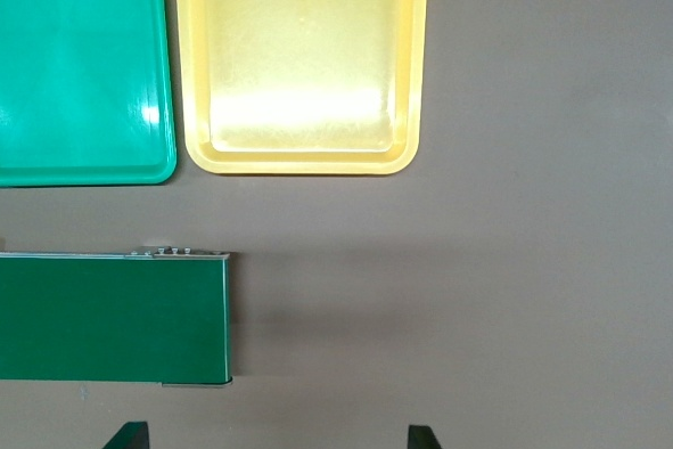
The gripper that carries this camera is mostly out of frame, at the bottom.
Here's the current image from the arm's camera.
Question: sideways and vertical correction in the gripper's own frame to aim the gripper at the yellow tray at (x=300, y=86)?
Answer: right by 0.1 cm and up by 23.8 cm

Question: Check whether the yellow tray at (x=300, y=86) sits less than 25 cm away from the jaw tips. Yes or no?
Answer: no

